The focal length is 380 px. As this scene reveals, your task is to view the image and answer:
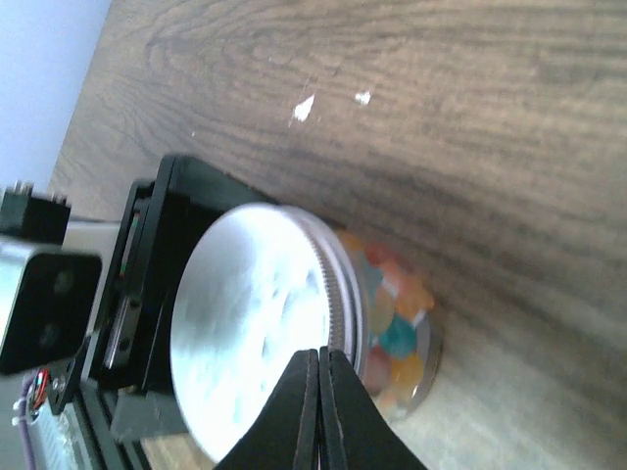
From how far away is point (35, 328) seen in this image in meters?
0.124

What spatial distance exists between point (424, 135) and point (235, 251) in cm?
9.7

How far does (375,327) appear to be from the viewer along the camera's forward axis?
11.8 cm

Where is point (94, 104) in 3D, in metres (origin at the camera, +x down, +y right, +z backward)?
(-0.175, -0.290, -0.506)

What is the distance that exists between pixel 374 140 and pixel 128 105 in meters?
0.343

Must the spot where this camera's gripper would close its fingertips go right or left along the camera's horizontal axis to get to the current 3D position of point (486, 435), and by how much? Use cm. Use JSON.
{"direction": "right", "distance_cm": 5.8}

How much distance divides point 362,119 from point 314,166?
1.41 inches

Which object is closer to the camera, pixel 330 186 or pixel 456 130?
pixel 456 130

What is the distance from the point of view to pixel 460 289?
14.5 cm

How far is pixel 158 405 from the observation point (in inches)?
6.21

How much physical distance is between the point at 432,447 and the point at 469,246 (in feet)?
0.251

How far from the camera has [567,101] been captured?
13.2cm

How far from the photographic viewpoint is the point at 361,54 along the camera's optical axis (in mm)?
202

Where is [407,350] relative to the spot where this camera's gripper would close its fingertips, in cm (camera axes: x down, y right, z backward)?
(0.5, 3.1, -3.7)

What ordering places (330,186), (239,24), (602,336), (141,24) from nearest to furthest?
(602,336)
(330,186)
(239,24)
(141,24)

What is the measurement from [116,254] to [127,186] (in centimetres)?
22.5

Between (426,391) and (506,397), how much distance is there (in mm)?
28

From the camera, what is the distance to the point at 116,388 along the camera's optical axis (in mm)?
173

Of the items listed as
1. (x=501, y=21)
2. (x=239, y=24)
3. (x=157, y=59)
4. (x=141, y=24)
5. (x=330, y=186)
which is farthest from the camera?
(x=141, y=24)

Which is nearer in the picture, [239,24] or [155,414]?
[155,414]

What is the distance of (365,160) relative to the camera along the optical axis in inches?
7.34

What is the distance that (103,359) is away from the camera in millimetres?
177

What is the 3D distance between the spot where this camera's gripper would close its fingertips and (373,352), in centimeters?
2.9

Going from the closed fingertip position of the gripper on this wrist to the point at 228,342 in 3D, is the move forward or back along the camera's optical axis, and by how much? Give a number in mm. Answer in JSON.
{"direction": "forward", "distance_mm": 32}

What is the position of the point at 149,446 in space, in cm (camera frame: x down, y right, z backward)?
(14.9, -11.4, -26.7)

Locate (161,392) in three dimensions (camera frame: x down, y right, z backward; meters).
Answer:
(0.066, -0.063, -0.160)
